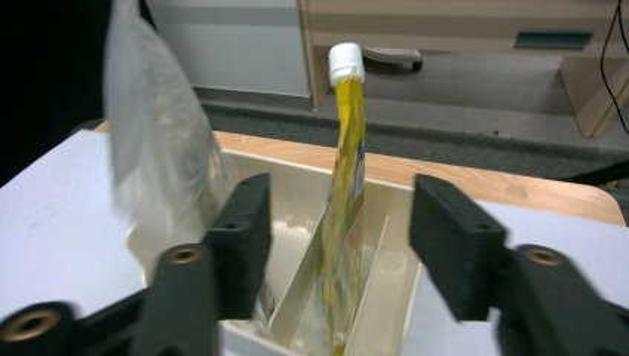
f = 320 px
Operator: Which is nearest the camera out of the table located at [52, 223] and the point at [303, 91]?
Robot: table located at [52, 223]
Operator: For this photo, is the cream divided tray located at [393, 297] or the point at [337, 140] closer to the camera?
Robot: cream divided tray located at [393, 297]
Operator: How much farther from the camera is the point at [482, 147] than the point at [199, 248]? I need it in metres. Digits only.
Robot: 1.21
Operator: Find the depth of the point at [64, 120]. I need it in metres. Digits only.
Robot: 1.36
